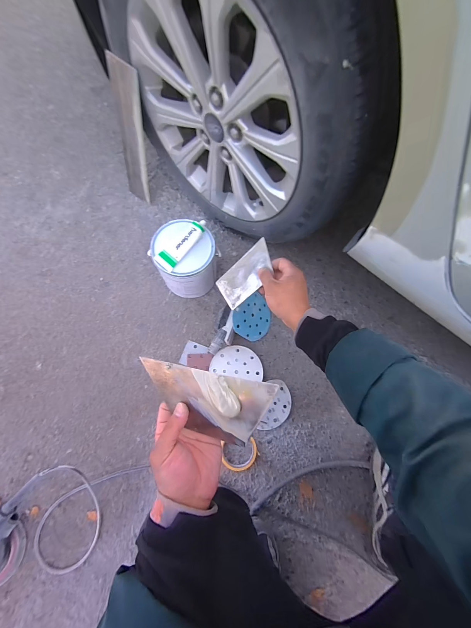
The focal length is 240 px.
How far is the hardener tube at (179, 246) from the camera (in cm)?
57.4
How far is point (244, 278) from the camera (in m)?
0.494
